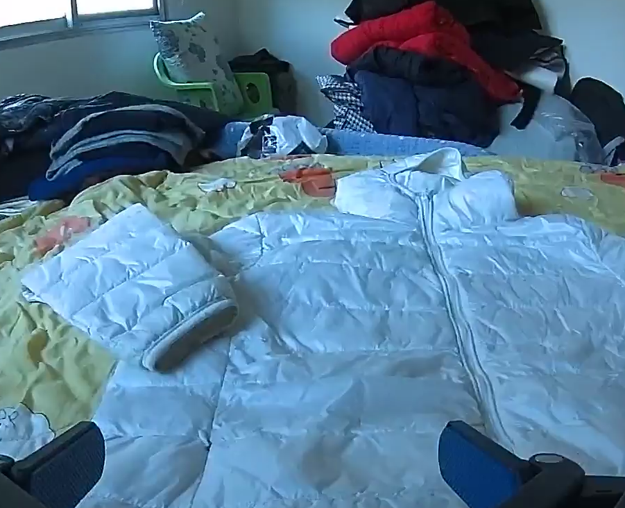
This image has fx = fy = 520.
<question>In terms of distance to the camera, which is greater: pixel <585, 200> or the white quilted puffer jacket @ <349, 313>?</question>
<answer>pixel <585, 200></answer>
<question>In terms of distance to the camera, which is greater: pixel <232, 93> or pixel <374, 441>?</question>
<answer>pixel <232, 93></answer>
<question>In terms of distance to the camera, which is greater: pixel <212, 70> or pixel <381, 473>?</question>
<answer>pixel <212, 70></answer>
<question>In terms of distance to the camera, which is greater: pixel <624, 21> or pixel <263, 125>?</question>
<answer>pixel <624, 21></answer>
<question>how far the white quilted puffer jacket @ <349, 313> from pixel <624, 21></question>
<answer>about 217.2 centimetres</answer>
